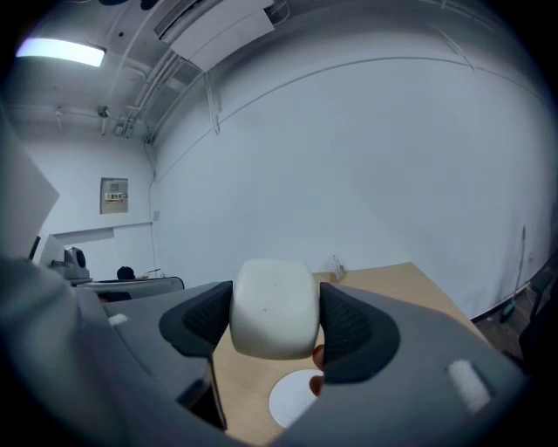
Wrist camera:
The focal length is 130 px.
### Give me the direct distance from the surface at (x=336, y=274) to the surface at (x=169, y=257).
Around 207.6 centimetres.

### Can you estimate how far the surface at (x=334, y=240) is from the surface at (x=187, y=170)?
Roughly 149.9 centimetres.

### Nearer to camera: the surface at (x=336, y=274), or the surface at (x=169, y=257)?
The surface at (x=336, y=274) is nearer the lens.

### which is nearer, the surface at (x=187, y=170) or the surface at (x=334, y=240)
The surface at (x=334, y=240) is the nearer one.

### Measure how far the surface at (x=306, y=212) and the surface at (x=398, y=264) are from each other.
Around 59.2 centimetres, point to point.

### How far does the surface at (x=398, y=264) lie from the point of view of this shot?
The depth is 54.7 centimetres.

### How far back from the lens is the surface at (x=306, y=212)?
The camera is 74.5 centimetres from the surface at (x=306, y=212).

